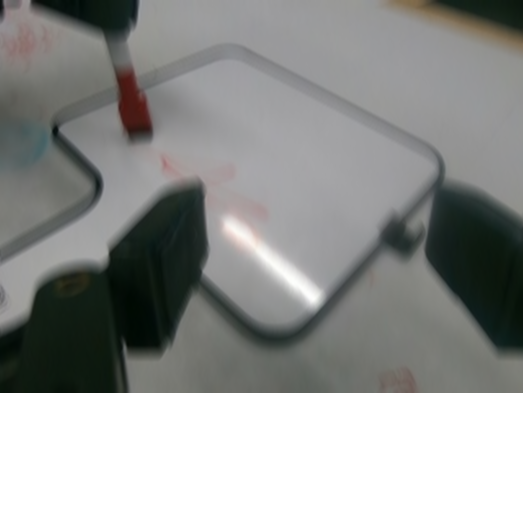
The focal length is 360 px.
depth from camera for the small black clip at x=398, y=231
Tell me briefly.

Around 7.0 inches.

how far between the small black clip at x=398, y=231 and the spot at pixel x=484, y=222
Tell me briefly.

4.1 inches or so.

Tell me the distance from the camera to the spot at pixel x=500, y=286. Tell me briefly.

It's about 2.8 inches away.

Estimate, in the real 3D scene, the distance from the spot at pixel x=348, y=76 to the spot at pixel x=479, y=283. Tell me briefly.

Roughly 9.6 inches.

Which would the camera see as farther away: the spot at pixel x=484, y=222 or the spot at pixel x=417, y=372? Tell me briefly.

That's the spot at pixel x=417, y=372.

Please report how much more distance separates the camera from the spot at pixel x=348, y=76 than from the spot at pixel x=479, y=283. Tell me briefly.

It's 8.3 inches deeper.

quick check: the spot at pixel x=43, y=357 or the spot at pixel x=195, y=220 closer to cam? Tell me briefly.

The spot at pixel x=43, y=357 is closer to the camera.

